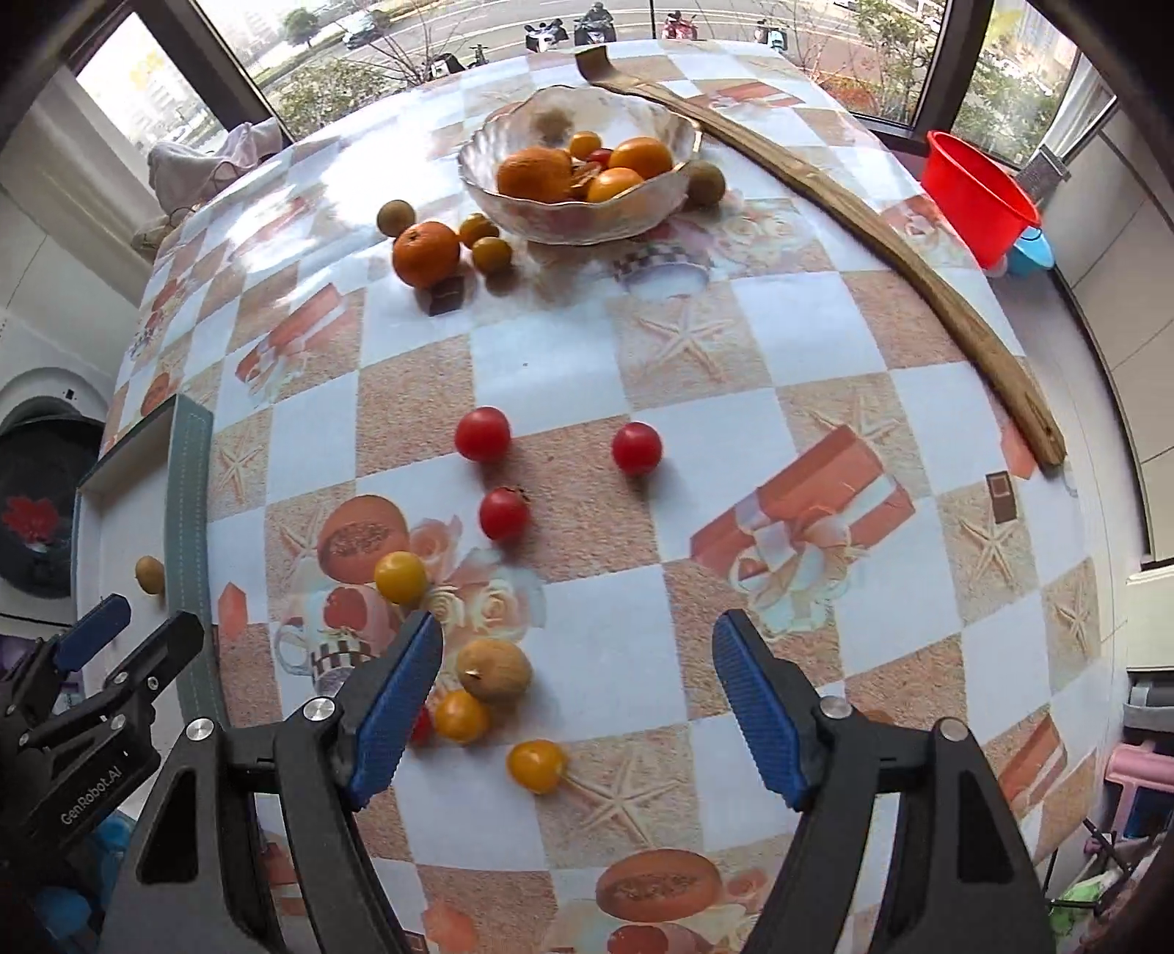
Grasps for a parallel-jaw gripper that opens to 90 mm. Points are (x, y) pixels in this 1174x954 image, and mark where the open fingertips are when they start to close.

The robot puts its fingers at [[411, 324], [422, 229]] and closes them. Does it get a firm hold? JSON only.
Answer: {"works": true}

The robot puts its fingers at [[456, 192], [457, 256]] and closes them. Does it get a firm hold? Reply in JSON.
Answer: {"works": false, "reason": "finger_hits_object"}

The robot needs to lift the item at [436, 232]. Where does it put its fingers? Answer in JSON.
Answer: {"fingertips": [[420, 316], [452, 225]]}

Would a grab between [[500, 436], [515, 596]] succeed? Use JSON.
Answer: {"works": false, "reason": "blocked"}

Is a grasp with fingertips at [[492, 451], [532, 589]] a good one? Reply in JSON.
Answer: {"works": false, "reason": "blocked"}

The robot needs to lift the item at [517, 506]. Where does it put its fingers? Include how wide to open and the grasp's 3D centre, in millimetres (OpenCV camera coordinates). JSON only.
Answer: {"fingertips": [[478, 563], [538, 473]], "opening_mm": 44, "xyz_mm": [-27, 7, 180]}

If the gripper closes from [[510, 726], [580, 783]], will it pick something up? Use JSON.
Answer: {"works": true}

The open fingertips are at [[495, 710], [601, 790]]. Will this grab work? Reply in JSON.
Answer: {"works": false, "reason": "blocked"}

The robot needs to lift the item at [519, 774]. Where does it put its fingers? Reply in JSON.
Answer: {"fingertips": [[521, 813], [562, 699]]}

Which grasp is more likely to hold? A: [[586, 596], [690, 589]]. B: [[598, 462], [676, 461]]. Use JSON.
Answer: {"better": "B", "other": "misses"}

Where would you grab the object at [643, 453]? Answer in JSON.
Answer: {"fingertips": [[588, 458], [686, 454]]}

